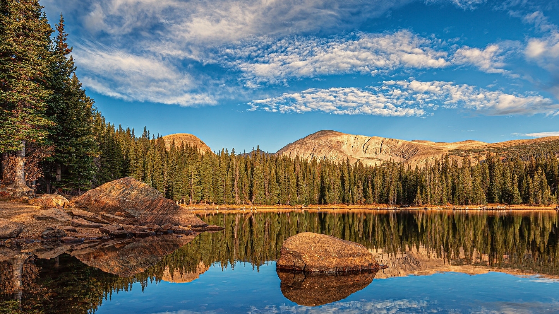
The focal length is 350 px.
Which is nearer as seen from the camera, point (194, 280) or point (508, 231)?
point (194, 280)

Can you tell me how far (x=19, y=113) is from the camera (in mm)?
35048

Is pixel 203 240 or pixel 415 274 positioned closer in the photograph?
pixel 415 274

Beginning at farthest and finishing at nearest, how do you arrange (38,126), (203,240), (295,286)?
(38,126), (203,240), (295,286)

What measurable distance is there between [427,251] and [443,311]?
1625 centimetres

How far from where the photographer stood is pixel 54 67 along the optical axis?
153 feet

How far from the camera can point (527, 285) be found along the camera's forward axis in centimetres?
1692

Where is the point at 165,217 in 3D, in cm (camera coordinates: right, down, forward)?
(-1357, 720, 4063)

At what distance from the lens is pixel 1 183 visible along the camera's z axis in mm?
38174

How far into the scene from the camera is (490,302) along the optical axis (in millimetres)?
13918

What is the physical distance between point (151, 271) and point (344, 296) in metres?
10.5

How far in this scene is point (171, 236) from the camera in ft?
115

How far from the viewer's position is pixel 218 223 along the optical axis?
5542cm

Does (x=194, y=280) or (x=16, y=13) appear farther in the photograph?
(x=16, y=13)

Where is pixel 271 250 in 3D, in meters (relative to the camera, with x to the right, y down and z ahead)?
(-0.75, 7.75, 28.85)

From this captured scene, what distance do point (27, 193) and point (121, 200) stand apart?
1015 centimetres

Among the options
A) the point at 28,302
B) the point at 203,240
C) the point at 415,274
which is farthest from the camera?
the point at 203,240

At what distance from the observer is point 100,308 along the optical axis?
1240 centimetres

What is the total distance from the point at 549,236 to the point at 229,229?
3548 cm

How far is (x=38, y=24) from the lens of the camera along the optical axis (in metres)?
38.6

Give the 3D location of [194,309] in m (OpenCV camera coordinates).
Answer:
(-3.19, 5.69, 12.93)

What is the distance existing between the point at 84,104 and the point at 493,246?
2195 inches

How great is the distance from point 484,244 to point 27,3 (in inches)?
2120
